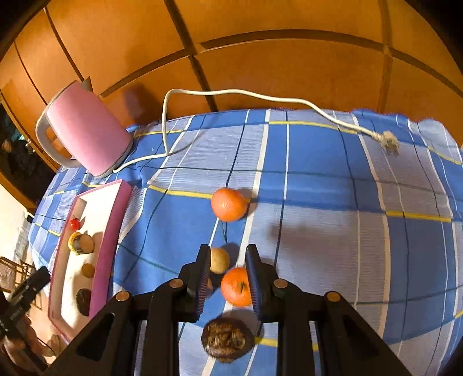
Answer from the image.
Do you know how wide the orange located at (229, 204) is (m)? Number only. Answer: 0.042
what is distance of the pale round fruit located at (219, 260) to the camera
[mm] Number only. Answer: 171
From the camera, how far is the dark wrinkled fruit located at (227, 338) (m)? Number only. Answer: 0.120
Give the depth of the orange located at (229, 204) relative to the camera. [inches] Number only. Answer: 7.4
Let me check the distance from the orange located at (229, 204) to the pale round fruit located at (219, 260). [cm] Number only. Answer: 5.9
